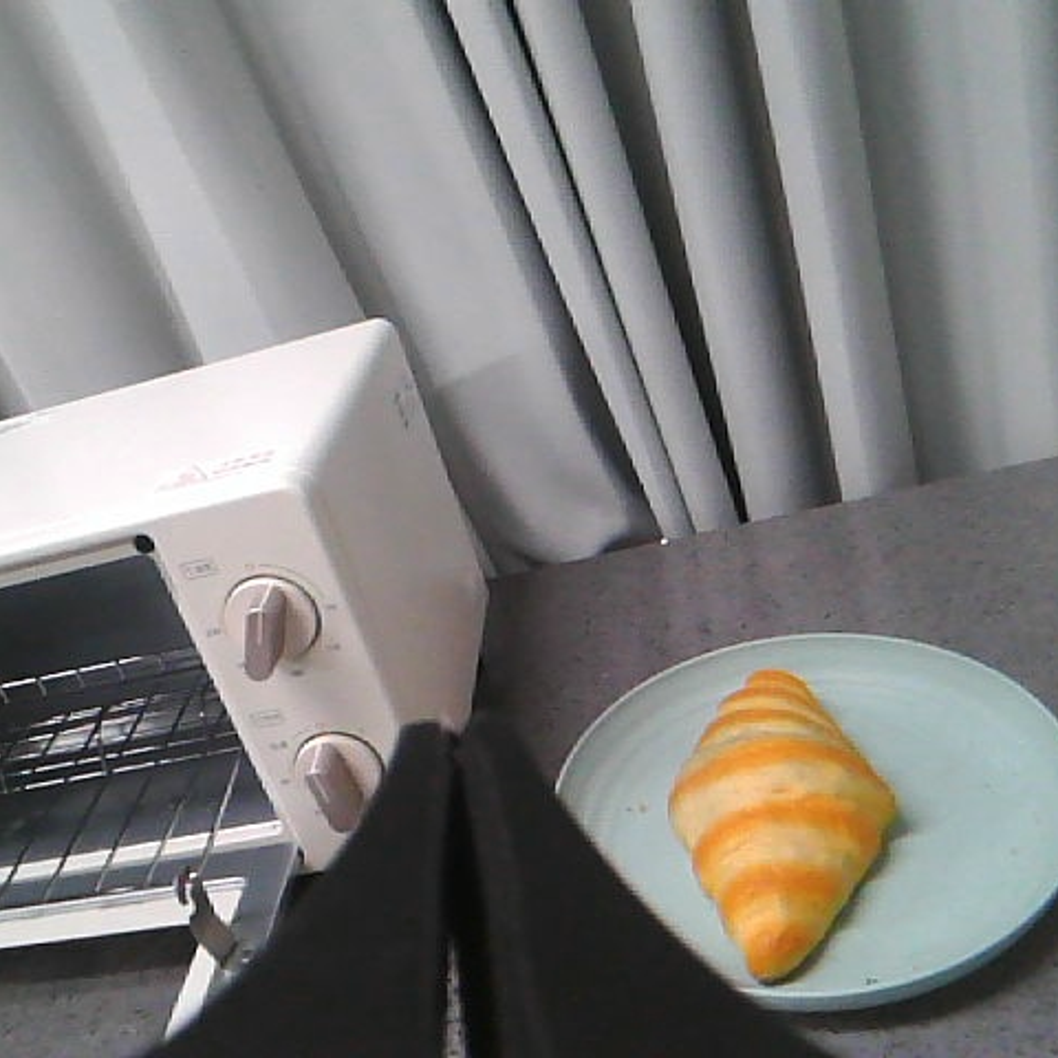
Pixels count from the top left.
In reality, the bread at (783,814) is 7.7 centimeters wide.
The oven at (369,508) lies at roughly 44.3 centimeters from the camera.
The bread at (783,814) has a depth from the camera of 39.0 centimeters.
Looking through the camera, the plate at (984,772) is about 42.6 centimeters away.
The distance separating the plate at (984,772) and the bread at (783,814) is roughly 9.6 centimeters.
